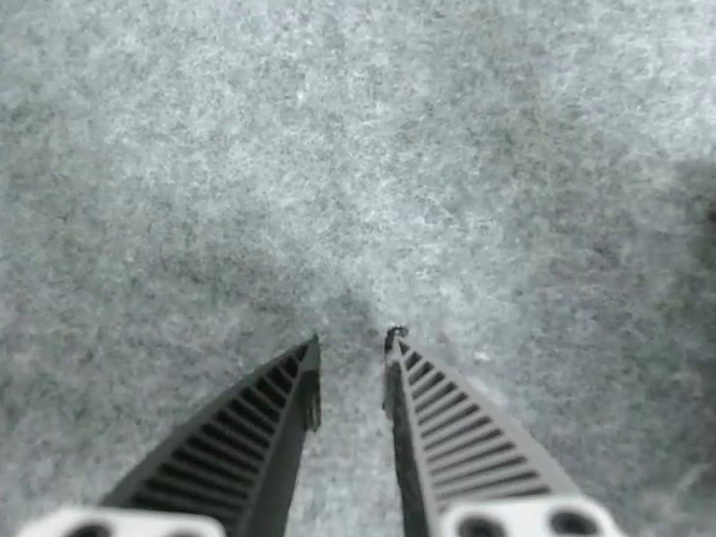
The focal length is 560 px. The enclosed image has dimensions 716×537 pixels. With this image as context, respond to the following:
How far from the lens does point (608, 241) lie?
136 millimetres

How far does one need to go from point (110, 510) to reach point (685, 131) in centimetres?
14.6

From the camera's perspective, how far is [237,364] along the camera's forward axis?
0.133 metres

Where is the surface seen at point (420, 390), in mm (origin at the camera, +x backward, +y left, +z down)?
(-108, -12, 24)

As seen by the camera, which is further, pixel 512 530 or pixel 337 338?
pixel 337 338

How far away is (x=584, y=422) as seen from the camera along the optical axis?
0.432 feet

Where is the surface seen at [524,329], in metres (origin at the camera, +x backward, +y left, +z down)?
(-0.134, -0.039, 0.014)

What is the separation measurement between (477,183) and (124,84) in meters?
0.091

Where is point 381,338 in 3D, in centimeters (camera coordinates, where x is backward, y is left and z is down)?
(-13.4, -0.5, 1.7)

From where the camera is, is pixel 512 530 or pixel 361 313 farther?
pixel 361 313

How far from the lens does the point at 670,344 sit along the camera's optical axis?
134 mm

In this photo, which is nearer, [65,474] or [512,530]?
[512,530]

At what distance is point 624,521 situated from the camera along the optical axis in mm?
129

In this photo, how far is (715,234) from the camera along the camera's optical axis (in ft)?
0.448

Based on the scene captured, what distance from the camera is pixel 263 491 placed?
0.085 m

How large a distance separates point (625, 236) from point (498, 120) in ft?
0.136

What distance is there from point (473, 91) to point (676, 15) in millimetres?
56

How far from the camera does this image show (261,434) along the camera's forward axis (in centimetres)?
9.5

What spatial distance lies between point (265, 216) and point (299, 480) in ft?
0.205

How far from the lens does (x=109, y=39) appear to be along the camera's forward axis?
5.57 inches

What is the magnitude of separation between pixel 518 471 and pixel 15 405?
0.114 m
